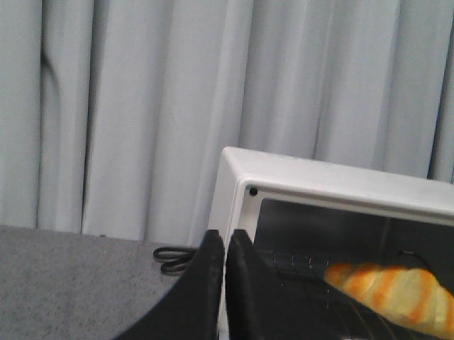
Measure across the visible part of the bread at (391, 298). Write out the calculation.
Actual size: about 5.5 cm
Edges: (385, 319), (401, 267)
Size in pixels = sqrt((401 - 385)^2 + (319 - 267)^2) = 54 px
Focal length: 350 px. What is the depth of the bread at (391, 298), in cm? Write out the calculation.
Distance = focal length * actual size / size in pixels = 350 * 5.5 / 54 = 35.6 cm
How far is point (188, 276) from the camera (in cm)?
8.2
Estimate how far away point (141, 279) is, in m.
0.507
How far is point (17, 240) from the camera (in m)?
0.561
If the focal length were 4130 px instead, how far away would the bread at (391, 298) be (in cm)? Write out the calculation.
Distance = focal length * actual size / size in pixels = 4130 * 5.5 / 54 = 420.6 cm
